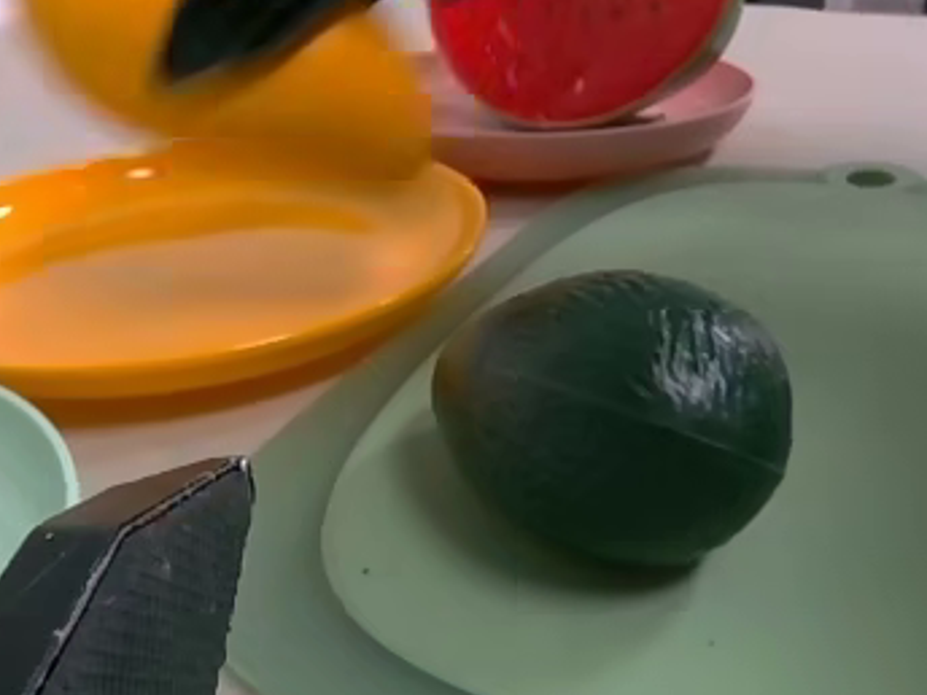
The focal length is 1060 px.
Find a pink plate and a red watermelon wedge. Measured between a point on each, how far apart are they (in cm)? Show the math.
Pink plate: pixel (599, 141), depth ≈ 41.6 cm
Red watermelon wedge: pixel (583, 17), depth ≈ 48.4 cm
Difference across the image ≈ 7.4 cm
Depth difference = 48.4 - 41.6 = 6.8 cm
Total distance = sqrt(difference across the image^2 + depth difference^2) = sqrt(7.4^2 + 6.8^2) = 10.0 cm
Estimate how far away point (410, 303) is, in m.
0.300
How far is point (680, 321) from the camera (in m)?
0.202
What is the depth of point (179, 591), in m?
0.082
